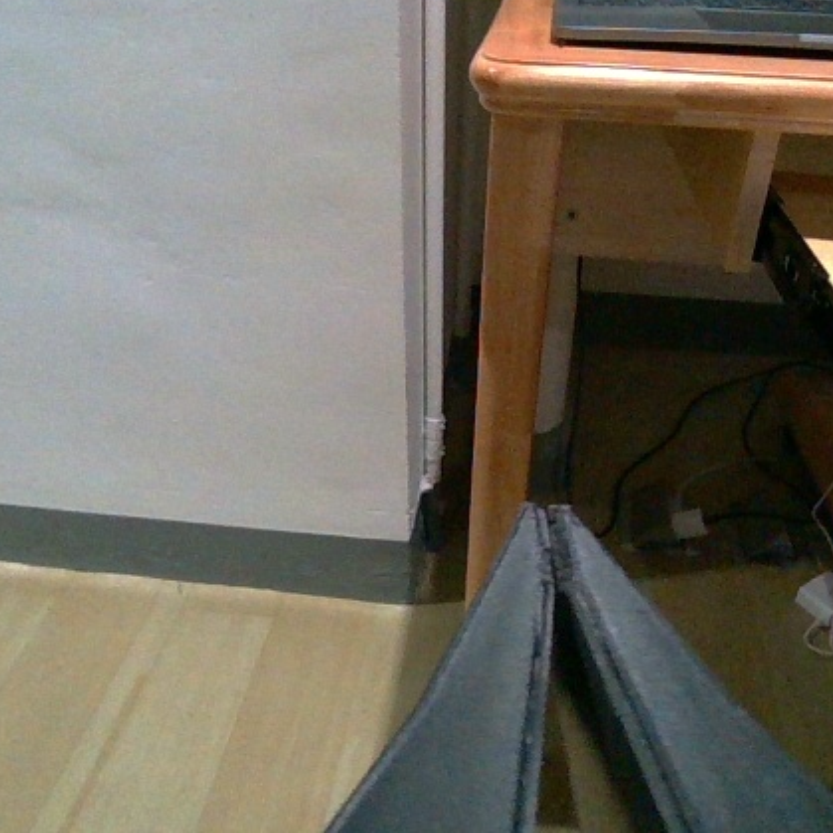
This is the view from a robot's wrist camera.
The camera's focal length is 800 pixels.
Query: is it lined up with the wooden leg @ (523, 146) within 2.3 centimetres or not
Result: no
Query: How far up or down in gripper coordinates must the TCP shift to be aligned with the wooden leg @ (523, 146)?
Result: 3.7 centimetres down
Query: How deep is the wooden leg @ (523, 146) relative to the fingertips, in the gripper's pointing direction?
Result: around 33.5 centimetres
